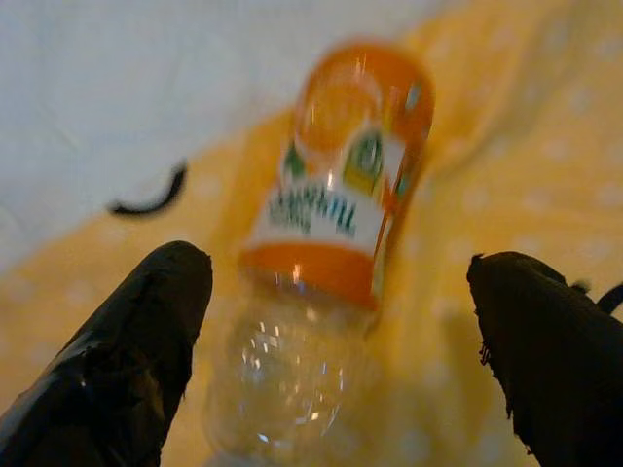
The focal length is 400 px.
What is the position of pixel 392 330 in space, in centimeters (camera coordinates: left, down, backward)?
(-3.3, 4.1, -15.9)

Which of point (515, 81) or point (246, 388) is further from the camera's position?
point (515, 81)

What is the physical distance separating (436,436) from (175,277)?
12.0 cm

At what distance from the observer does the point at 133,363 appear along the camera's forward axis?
0.063m

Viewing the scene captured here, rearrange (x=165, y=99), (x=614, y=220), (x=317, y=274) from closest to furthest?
1. (x=317, y=274)
2. (x=614, y=220)
3. (x=165, y=99)

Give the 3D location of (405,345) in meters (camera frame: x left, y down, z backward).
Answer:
(-0.038, 0.046, -0.157)

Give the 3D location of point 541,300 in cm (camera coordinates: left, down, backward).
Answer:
(-4.5, 1.4, -7.7)

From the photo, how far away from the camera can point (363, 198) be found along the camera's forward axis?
0.145 m

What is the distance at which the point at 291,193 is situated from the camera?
0.487 feet

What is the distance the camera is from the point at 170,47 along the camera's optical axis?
227 millimetres

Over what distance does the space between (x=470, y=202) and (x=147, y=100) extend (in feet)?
0.565

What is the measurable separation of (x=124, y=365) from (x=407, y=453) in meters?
0.122

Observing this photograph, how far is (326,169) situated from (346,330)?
6.2 cm

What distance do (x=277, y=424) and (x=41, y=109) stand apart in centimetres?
19.4

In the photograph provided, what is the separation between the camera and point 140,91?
0.213 m

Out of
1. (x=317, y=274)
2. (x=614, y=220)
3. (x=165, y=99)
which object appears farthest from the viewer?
(x=165, y=99)

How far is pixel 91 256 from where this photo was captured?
167mm

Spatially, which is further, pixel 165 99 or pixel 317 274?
pixel 165 99

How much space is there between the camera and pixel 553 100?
18.2cm

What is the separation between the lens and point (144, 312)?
0.227 ft

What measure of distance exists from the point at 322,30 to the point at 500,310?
210 mm

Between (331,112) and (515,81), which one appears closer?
(331,112)

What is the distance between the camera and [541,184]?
0.174 meters
